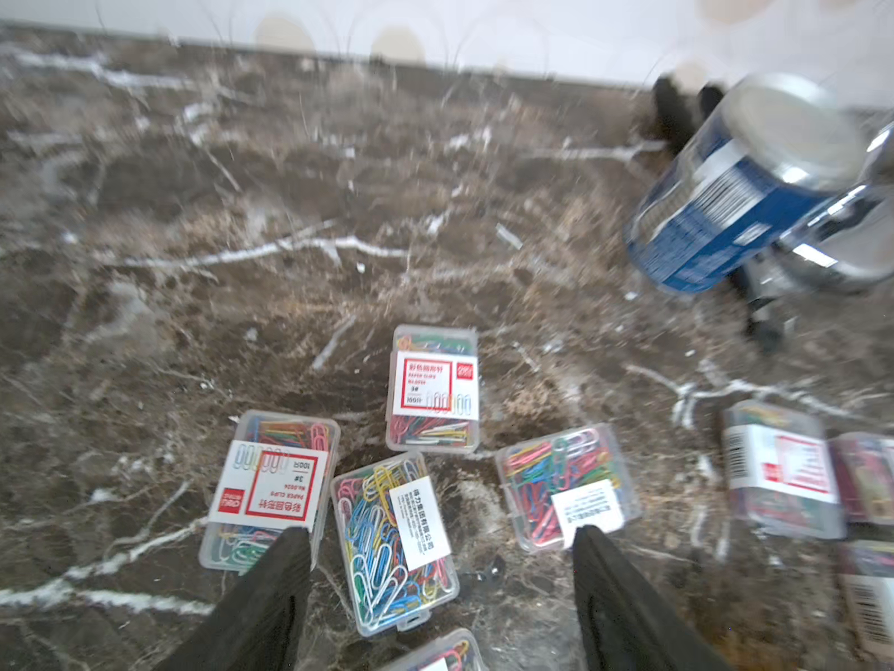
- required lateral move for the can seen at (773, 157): right
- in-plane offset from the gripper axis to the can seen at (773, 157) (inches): right 7.2 and up 3.0
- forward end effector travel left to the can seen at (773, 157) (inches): 6.3
